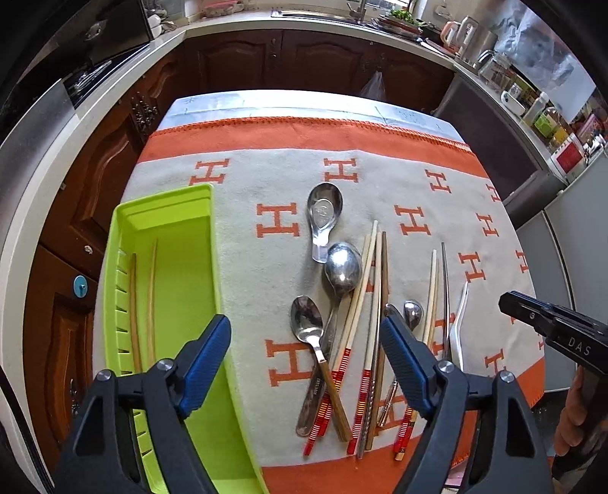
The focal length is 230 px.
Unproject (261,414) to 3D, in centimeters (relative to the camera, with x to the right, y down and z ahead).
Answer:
(-3.7, 14.2, 17.5)

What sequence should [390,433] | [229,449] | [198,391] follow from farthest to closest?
[390,433], [229,449], [198,391]

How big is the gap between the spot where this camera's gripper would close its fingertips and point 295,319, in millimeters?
81

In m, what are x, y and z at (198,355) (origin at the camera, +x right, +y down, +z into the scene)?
(-0.041, 0.038, 0.080)

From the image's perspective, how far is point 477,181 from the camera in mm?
350

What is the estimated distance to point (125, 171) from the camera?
0.39m

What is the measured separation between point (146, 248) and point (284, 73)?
844 millimetres

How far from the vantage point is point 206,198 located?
223 mm

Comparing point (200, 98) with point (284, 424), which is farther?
point (200, 98)

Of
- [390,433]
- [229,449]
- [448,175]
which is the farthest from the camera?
[448,175]

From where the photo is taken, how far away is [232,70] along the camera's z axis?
640 mm

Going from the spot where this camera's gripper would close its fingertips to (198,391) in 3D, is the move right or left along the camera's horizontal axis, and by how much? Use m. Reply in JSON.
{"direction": "left", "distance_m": 0.039}

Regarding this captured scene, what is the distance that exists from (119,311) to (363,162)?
1.155 ft

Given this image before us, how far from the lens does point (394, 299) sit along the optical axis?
0.23 metres

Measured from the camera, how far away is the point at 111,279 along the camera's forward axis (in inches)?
6.61

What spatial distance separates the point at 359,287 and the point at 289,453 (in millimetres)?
181

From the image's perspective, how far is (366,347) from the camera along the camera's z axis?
211mm

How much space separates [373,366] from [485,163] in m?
0.86

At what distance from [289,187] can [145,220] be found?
0.18 metres

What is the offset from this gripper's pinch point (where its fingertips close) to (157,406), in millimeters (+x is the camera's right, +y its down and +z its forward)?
(-45, 11, -80)

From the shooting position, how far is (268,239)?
245 millimetres

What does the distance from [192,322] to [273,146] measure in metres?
0.25

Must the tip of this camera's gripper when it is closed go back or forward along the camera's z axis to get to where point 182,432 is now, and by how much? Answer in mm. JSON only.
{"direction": "back", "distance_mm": 86}

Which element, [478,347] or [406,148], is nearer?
[478,347]

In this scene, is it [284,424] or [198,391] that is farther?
[284,424]

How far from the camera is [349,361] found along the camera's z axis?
20.4 centimetres

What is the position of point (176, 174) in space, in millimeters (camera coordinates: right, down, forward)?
(-171, -113, 268)
